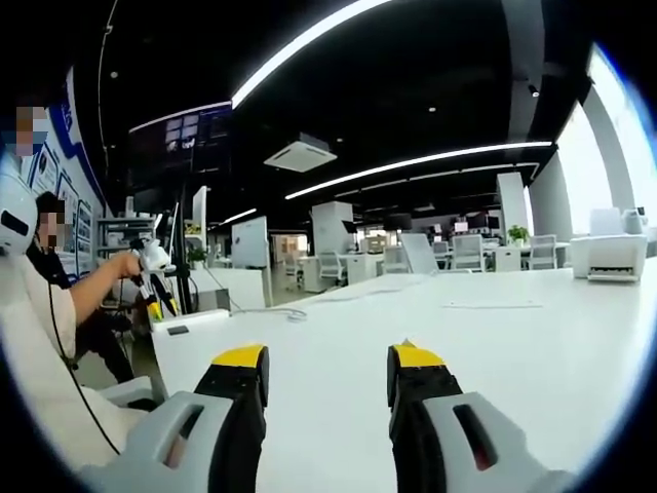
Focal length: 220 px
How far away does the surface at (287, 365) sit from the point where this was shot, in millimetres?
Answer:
285 millimetres.
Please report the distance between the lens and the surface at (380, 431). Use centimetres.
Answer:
13.9 centimetres.
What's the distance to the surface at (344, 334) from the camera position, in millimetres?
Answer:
401 millimetres.
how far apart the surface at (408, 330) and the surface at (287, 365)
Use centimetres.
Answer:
23.7 centimetres.
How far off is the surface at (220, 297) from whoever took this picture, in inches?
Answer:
74.5 inches.
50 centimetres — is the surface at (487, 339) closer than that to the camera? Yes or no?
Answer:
Yes.
